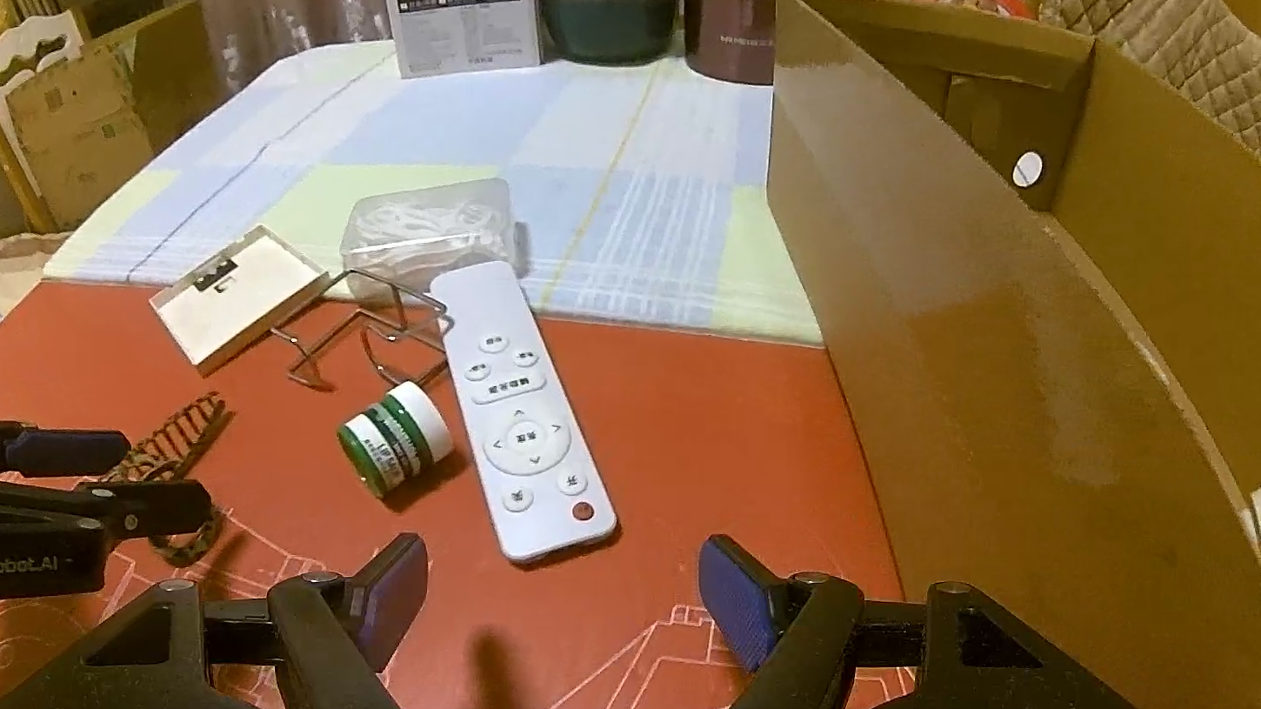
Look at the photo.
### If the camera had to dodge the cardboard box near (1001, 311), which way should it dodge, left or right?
left

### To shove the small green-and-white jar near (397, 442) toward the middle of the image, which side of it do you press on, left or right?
left

